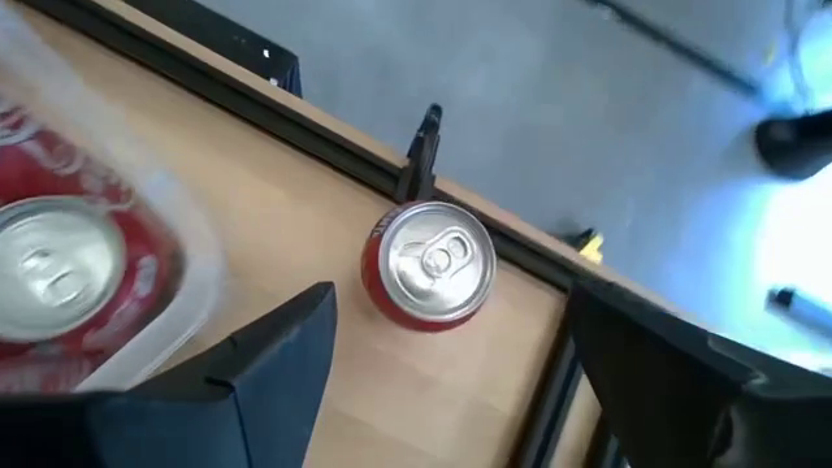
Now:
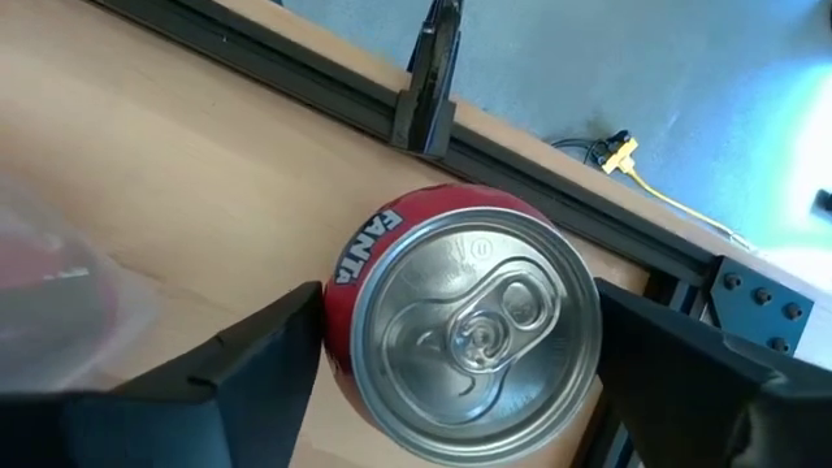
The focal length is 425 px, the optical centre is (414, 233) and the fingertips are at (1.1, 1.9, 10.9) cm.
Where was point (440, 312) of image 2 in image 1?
[420, 248]
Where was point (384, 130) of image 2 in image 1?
[391, 189]
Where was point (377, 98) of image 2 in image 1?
[388, 170]
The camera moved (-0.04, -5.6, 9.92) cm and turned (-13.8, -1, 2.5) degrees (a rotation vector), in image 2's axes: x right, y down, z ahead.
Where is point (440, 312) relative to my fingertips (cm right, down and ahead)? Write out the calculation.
Match in image 1: (420, 248)
Lens distortion: small
With the camera's turn undone = (420, 248) rotated by (13.8, 1, -2.5) degrees = (426, 144)
Shift in y = 144 - 312 = -168 px
Pixels from centre = 144 - 233 = -89 px
Depth = (focal length * move down - pixels from centre * move ahead) / shift = (425 * (-5.6) - (-89) * 9.92) / (-168) = (-2380 - (-882.88)) / (-168) = -1497.12 / (-168) = 8.9 cm
Right of the camera = (x - centre x) * depth / focal length = (440 - 414) * 8.9 / 425 = 0.5 cm
Down from the camera = (y - centre y) * depth / focal length = (312 - 233) * 8.9 / 425 = 1.7 cm
From the fingertips = (right, down, depth) - fingertips = (0.5, 1.7, 8.9) - (1.1, 1.9, 10.9) = (-0.6, -0.2, -2.0) cm
Would closing now pinch that exact spot? yes
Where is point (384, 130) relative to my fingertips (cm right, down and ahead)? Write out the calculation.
Match in image 1: (391, 189)
Lens distortion: small
With the camera's turn undone = (391, 189) rotated by (13.8, 1, -2.5) degrees = (393, 82)
Shift in y = 82 - 130 = -48 px
Pixels from centre = 82 - 233 = -151 px
Depth = (focal length * move down - pixels from centre * move ahead) / shift = (425 * (-5.6) - (-151) * 9.92) / (-48) = (-2380 - (-1497.92)) / (-48) = -882.08 / (-48) = 18.4 cm
Right of the camera = (x - centre x) * depth / focal length = (384 - 414) * 18.4 / 425 = -1.3 cm
Down from the camera = (y - centre y) * depth / focal length = (130 - 233) * 18.4 / 425 = -4.5 cm
From the fingertips = (right, down, depth) - fingertips = (-1.3, -4.5, 18.4) - (1.1, 1.9, 10.9) = (-2.4, -6.4, 7.5) cm
Would closing now pinch that exact spot? no
